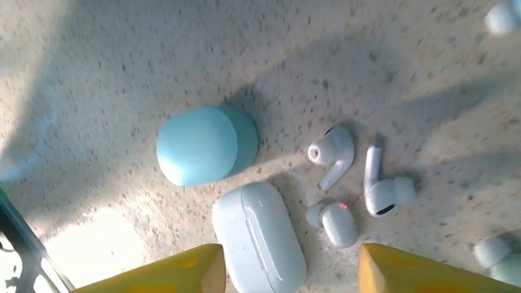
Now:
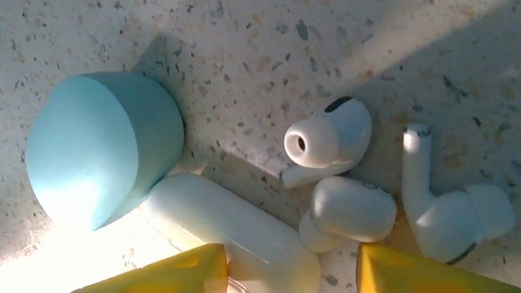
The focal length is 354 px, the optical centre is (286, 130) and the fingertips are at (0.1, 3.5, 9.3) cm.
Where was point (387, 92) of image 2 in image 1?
[364, 123]
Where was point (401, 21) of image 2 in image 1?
[376, 88]
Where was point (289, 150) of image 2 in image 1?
[310, 155]
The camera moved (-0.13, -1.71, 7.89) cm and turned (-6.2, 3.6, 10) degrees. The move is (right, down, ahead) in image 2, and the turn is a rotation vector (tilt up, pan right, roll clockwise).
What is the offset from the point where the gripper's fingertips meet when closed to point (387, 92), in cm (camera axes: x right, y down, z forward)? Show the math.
Match in image 1: (364, 123)
Lens distortion: small
Corrected for the turn = (364, 123) rotated by (6.2, -3.6, -10) degrees = (336, 73)
Parallax in x = 336 - 387 = -51 px
Pixels from centre = 336 - 286 = 50 px
Depth = (focal length * move right - pixels from centre * move ahead) / parallax = (354 * (-0.13) - 50 * 7.89) / (-51) = (-46.02 - 394.5) / (-51) = -440.52 / (-51) = 8.6 cm
Right of the camera = (x - centre x) * depth / focal length = (387 - 286) * 8.6 / 354 = 2.5 cm
Down from the camera = (y - centre y) * depth / focal length = (92 - 130) * 8.6 / 354 = -0.9 cm
Offset = (right, down, depth) - fingertips = (2.5, -0.9, 8.6) - (0.1, 3.5, 9.3) = (2.4, -4.4, -0.7) cm
Between the fingers? no
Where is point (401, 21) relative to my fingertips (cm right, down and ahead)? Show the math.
Match in image 1: (376, 88)
Lens distortion: small
Corrected for the turn = (376, 88) rotated by (6.2, -3.6, -10) degrees = (342, 36)
Parallax in x = 342 - 401 = -59 px
Pixels from centre = 342 - 286 = 56 px
Depth = (focal length * move right - pixels from centre * move ahead) / parallax = (354 * (-0.13) - 56 * 7.89) / (-59) = (-46.02 - 441.84) / (-59) = -487.86 / (-59) = 8.3 cm
Right of the camera = (x - centre x) * depth / focal length = (401 - 286) * 8.3 / 354 = 2.7 cm
Down from the camera = (y - centre y) * depth / focal length = (21 - 130) * 8.3 / 354 = -2.6 cm
Offset = (right, down, depth) - fingertips = (2.7, -2.6, 8.3) - (0.1, 3.5, 9.3) = (2.6, -6.1, -1.0) cm
Between the fingers? no
